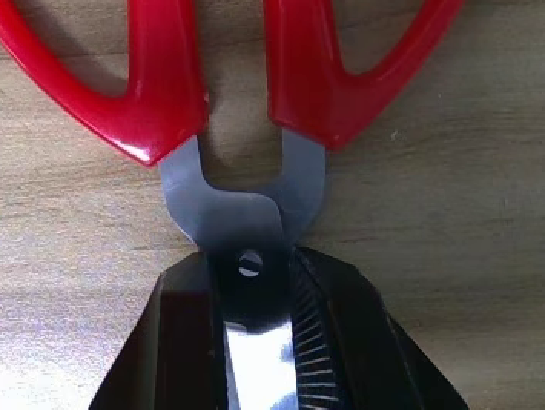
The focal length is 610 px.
What's the z-distance of the spot at (181, 45) from the camera?
=> About 9.7 centimeters.
What is the distance between the camera and the spot at (43, 378)?
=> About 10.6 centimeters.
Assess if the spot at (327, 300) is at a larger distance from the camera than the spot at (261, 393).
=> No.
